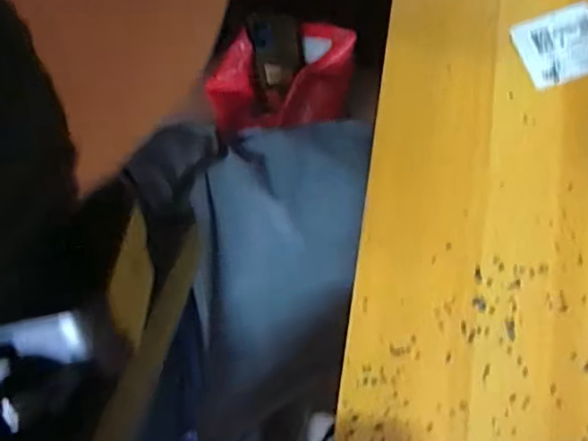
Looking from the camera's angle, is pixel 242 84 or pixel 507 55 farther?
pixel 242 84

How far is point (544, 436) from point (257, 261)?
0.796 ft

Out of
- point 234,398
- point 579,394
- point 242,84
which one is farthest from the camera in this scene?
point 242,84

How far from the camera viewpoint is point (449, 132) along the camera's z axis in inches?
14.84

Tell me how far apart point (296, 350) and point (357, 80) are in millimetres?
474

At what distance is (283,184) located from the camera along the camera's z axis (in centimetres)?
47.2

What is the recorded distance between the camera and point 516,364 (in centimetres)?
33.5

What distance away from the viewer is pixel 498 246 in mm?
352

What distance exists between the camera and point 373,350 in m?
0.348

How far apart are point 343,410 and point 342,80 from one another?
0.570m

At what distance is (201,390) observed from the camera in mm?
459

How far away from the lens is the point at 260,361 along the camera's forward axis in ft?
1.539

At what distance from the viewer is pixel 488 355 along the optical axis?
33.9 centimetres

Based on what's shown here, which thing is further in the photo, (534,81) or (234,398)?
(234,398)

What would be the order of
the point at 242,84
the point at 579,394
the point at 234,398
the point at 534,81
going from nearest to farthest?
1. the point at 579,394
2. the point at 534,81
3. the point at 234,398
4. the point at 242,84

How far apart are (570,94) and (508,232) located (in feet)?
0.340

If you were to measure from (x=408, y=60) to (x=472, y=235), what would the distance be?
128mm

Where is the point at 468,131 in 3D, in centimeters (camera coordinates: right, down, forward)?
(11.8, -6.0, 37.6)

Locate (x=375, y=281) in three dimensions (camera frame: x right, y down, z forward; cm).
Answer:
(5.2, 3.7, 35.8)

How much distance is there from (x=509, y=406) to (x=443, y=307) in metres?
0.067

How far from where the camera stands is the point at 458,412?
1.098ft

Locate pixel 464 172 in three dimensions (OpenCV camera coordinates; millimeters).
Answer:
(112, -32, 369)

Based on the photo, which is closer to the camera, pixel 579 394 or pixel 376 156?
pixel 579 394
